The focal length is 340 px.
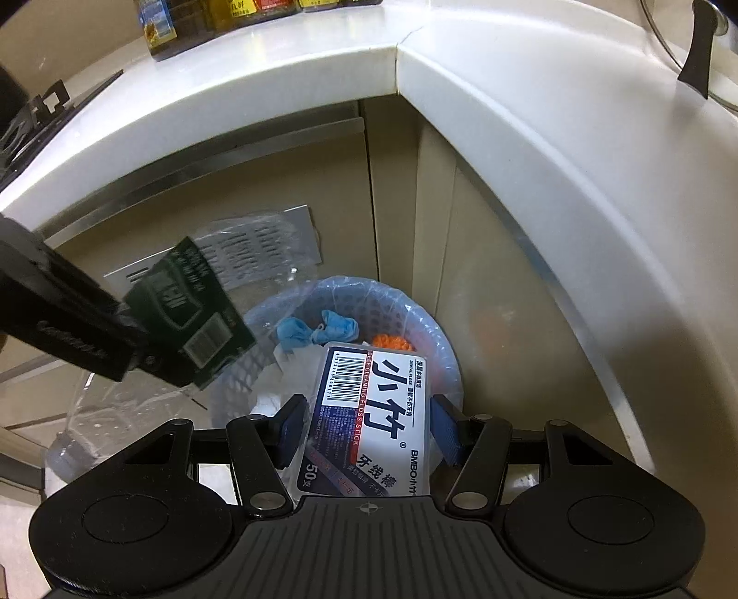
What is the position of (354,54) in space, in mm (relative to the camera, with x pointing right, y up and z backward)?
(-5, 166, -173)

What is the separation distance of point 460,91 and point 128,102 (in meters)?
0.261

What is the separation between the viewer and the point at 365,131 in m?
0.251

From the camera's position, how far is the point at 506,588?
34mm

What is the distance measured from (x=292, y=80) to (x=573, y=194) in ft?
0.592

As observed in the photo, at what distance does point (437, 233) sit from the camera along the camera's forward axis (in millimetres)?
307

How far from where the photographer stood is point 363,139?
25.6 cm

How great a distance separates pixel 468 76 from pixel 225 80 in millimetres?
145

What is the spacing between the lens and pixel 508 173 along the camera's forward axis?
126 mm

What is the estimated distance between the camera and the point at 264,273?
1.182 feet

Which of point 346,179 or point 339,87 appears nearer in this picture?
point 339,87

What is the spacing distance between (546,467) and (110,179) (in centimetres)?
29.6

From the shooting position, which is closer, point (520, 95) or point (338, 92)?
point (520, 95)

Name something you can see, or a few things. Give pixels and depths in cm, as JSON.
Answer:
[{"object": "lined bin", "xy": [428, 331], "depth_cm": 33.6}]

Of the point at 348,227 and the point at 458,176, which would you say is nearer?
the point at 458,176

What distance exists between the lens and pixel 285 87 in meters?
0.183

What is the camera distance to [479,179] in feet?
0.640

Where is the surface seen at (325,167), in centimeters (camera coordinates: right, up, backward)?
(-3.1, 12.5, -27.2)
